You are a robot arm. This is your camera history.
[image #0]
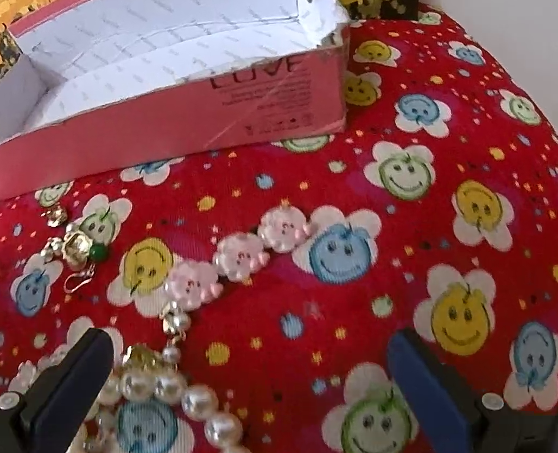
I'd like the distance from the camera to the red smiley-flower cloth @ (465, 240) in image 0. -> 132 millimeters
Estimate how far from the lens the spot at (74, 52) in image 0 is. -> 247 millimeters
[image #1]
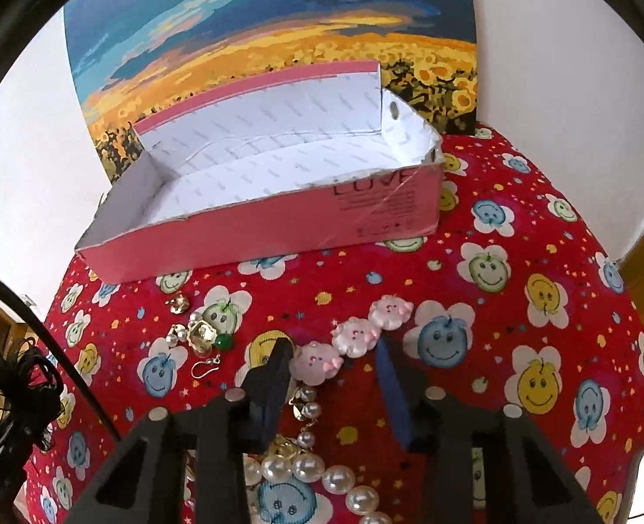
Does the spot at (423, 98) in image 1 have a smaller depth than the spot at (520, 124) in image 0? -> no
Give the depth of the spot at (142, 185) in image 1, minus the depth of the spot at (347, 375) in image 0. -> 135 millimeters
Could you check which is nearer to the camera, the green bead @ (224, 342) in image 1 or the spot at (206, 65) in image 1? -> the green bead @ (224, 342) in image 1
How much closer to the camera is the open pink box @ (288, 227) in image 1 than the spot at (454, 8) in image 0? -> 131 millimeters
